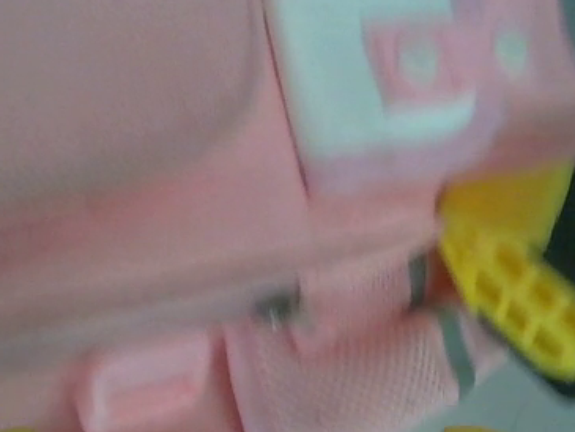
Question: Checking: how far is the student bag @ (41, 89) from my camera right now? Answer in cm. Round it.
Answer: 13

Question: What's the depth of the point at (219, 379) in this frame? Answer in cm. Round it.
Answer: 17

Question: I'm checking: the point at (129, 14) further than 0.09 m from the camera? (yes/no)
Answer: Yes

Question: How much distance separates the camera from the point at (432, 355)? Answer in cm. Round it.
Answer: 20

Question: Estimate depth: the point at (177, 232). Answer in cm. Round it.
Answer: 15

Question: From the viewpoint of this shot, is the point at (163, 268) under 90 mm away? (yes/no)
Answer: No

